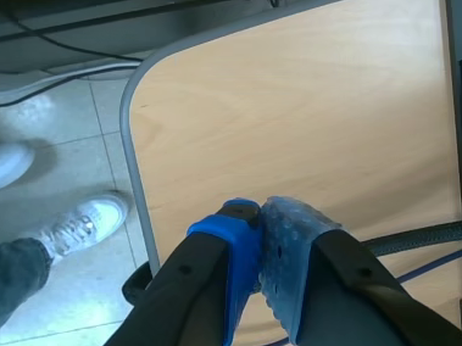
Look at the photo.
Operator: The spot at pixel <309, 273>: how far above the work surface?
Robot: 25.3 centimeters.
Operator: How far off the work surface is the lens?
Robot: 35.2 centimeters.
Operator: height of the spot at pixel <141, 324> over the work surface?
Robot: 28.3 centimeters.
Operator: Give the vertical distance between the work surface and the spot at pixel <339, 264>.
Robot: 26.3 centimeters.
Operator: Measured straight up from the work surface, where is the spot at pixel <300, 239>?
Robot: 24.9 centimeters.
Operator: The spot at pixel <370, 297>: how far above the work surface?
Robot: 27.5 centimeters.
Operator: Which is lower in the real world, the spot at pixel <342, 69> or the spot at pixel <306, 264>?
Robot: The spot at pixel <342, 69>.
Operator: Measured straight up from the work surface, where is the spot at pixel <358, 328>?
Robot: 27.4 centimeters.
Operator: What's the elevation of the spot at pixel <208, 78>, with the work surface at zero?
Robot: 0.0 centimeters.
